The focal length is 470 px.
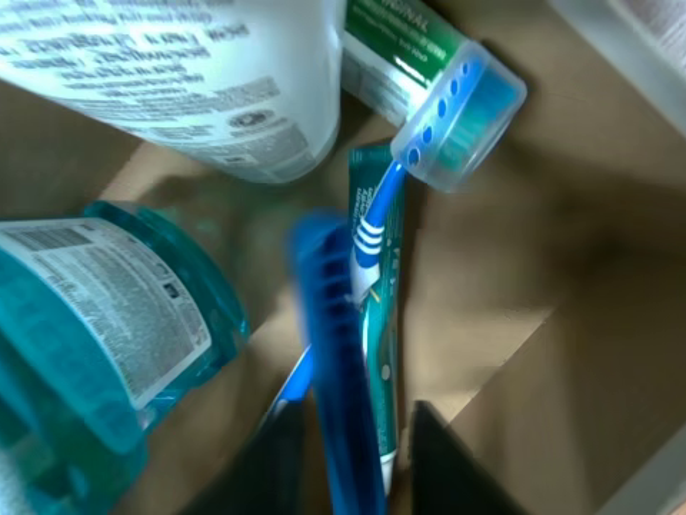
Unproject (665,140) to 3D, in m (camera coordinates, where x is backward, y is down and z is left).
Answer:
(-0.105, -0.027, -0.076)

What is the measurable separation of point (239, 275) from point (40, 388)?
0.371 feet

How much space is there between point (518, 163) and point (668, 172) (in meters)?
0.074

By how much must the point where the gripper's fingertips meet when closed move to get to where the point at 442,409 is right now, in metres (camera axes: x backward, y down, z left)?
(-0.110, 0.034, -0.042)

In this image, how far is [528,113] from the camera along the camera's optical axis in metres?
0.147

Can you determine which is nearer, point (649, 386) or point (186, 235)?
point (649, 386)

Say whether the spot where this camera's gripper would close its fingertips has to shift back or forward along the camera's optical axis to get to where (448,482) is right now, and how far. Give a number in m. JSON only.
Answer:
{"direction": "back", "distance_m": 0.034}

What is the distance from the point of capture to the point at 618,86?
0.102 m

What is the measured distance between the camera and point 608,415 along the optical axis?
0.130 meters

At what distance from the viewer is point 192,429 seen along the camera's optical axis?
0.210 m

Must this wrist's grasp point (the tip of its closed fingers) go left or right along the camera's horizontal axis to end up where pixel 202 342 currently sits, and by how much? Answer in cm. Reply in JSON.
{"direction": "left", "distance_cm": 4.8}

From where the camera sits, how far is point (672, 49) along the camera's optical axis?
0.611 feet

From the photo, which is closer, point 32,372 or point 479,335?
point 32,372

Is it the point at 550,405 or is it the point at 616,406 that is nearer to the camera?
the point at 616,406

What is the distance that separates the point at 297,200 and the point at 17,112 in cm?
9.9

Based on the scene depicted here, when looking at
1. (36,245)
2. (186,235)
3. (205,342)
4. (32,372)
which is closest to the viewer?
(32,372)

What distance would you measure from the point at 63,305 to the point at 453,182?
104 mm

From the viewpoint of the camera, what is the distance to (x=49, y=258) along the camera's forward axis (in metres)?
0.115

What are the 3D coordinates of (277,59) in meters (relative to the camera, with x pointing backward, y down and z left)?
(-0.070, -0.030, 0.010)

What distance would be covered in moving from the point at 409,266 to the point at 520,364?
0.062m

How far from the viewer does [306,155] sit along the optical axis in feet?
0.436

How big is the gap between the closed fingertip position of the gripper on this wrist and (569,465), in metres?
0.076

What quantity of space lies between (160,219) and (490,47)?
13.0cm

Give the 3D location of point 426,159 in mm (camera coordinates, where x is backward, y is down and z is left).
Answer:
(-129, -27, -23)

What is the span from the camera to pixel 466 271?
197 mm

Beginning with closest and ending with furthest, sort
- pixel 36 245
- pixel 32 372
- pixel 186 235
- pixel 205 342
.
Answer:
pixel 32 372 < pixel 36 245 < pixel 205 342 < pixel 186 235

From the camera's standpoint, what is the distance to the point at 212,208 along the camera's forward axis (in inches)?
7.85
